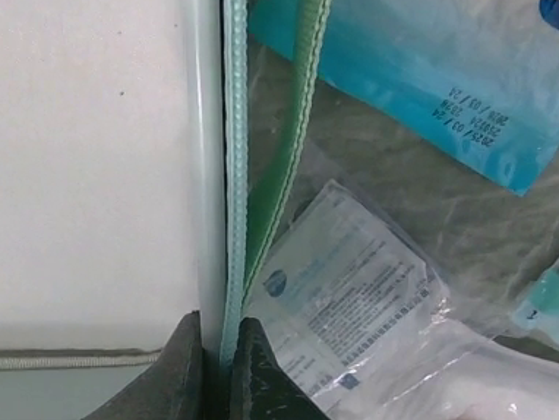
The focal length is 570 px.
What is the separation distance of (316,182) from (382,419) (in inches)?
3.59

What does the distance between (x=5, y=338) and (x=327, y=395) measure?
0.12 metres

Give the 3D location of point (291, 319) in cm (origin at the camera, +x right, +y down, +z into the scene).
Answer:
(0.4, 3.7, 19.1)

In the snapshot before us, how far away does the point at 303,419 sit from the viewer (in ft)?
0.27

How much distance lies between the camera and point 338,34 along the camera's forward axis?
0.15 metres

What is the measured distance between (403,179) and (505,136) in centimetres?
3.1

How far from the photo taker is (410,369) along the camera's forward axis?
19.4cm

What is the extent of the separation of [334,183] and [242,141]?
3.01 inches

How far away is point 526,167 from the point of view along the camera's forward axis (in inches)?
6.62

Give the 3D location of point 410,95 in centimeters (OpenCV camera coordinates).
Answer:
(3.6, -3.1, 16.1)

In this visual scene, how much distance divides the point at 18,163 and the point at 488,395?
168 mm

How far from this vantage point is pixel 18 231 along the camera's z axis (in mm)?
179

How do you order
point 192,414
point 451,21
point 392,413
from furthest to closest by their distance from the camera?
1. point 392,413
2. point 451,21
3. point 192,414

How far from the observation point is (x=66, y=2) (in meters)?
0.16

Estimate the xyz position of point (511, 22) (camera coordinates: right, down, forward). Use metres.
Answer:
(0.058, -0.047, 0.150)

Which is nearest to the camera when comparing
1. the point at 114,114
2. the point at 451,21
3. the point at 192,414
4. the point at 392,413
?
the point at 192,414

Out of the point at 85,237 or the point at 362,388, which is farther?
the point at 362,388

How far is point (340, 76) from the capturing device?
160 millimetres

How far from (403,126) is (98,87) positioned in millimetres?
89

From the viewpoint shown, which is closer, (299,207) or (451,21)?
(451,21)

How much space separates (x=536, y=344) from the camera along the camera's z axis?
0.19 m

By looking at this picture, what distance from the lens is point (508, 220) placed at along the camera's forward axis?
0.590 ft

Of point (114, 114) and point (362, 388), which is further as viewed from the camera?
point (362, 388)
